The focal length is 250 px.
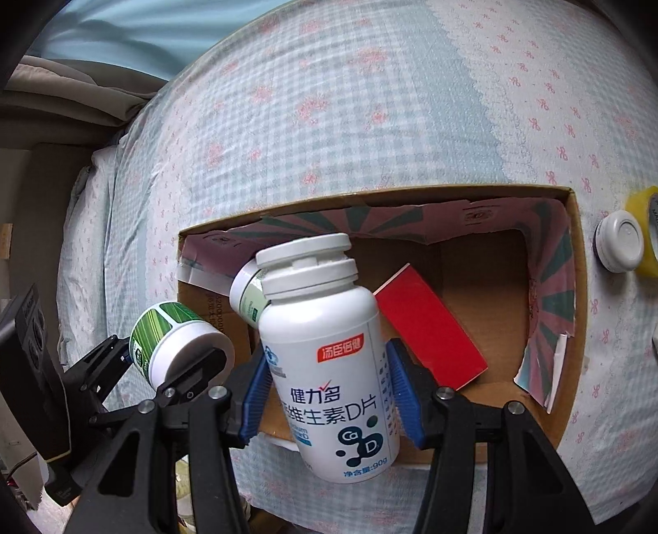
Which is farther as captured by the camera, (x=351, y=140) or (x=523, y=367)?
(x=351, y=140)

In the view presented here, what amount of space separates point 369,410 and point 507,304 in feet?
0.550

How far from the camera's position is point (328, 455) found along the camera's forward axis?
8.3 cm

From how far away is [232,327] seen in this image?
0.267 meters

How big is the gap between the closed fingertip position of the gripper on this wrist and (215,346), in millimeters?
82

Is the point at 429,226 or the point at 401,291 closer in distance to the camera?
the point at 429,226

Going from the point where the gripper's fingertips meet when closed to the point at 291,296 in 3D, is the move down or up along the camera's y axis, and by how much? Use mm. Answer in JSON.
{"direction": "up", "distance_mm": 28}

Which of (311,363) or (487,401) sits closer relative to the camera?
(311,363)

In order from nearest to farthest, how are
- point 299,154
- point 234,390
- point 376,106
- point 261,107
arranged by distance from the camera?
point 234,390 → point 376,106 → point 299,154 → point 261,107

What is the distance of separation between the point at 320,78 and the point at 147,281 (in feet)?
1.554

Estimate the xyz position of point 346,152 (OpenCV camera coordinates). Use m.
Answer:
(0.021, -0.127, 0.243)

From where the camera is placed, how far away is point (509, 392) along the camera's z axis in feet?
0.503

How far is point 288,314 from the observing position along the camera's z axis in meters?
0.086

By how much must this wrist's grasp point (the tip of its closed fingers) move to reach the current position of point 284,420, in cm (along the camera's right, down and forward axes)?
(-3.6, 8.6, 5.4)

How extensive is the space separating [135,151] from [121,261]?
32.3cm

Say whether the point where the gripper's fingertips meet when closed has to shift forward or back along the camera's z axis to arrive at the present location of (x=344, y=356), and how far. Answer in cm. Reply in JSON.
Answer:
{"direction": "back", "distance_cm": 4.7}

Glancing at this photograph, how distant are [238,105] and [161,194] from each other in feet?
0.771

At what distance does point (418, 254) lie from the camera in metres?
0.211

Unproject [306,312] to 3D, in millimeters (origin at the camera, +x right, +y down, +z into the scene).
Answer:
(-7, 13, 85)

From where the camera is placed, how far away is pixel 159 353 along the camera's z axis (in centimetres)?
12.7

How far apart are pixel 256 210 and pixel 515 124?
0.852ft

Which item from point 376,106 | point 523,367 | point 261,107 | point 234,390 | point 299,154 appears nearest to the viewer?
point 234,390

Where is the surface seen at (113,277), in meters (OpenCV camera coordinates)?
(-0.610, 0.011, 0.529)

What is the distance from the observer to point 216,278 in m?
0.250

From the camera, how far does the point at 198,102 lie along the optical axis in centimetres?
37.2

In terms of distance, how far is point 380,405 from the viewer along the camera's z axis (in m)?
0.088
